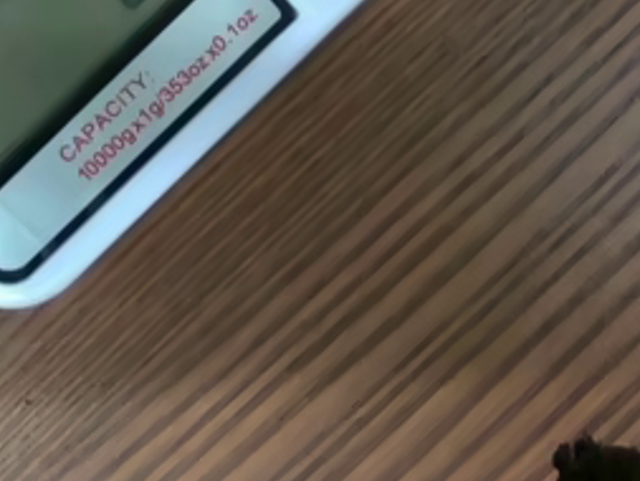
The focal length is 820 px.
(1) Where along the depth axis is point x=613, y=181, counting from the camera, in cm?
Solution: 18
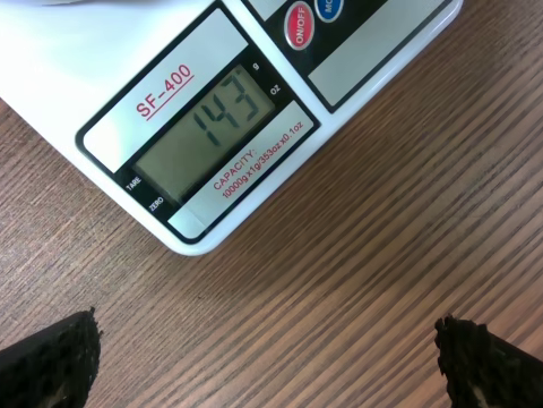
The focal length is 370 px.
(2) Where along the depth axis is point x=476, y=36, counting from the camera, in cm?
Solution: 16
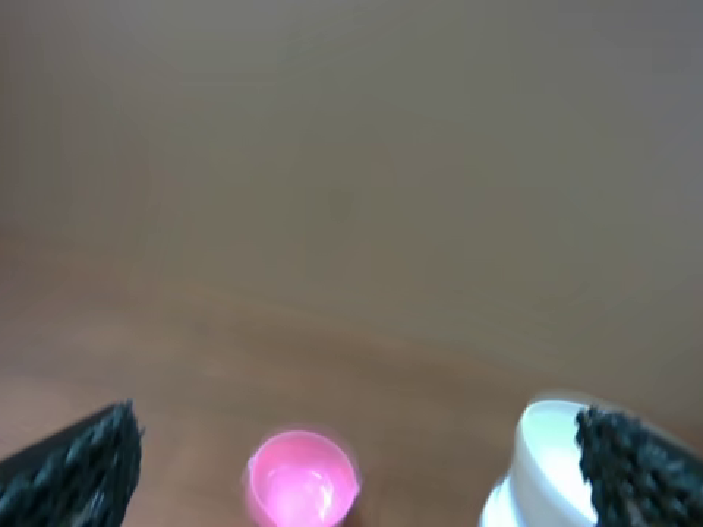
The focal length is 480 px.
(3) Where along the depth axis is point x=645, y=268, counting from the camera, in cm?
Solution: 62
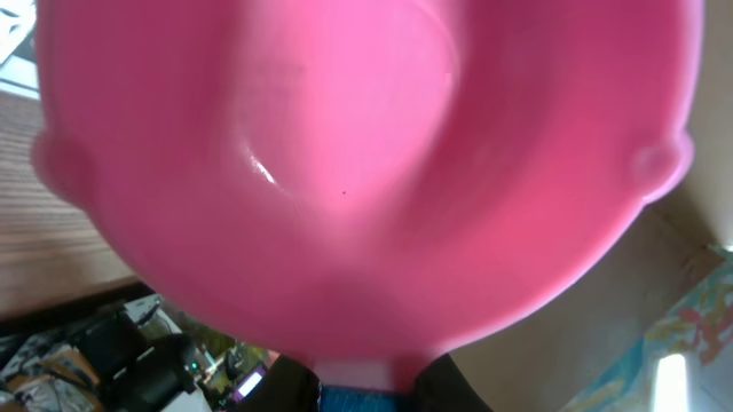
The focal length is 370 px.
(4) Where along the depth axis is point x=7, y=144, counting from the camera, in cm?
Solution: 24
